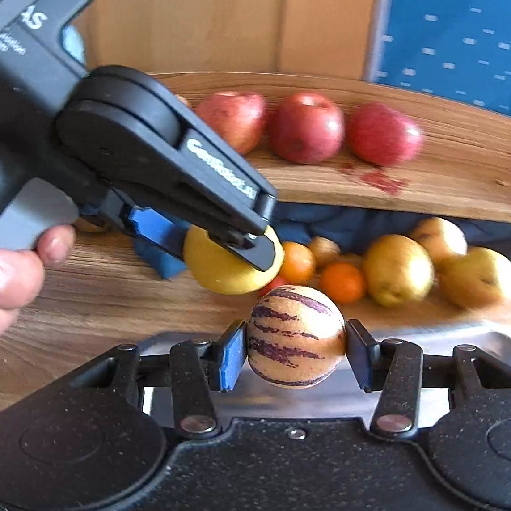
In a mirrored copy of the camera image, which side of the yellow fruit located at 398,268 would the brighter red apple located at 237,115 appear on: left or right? Right.
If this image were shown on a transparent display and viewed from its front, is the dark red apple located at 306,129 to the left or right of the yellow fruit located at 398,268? Left.
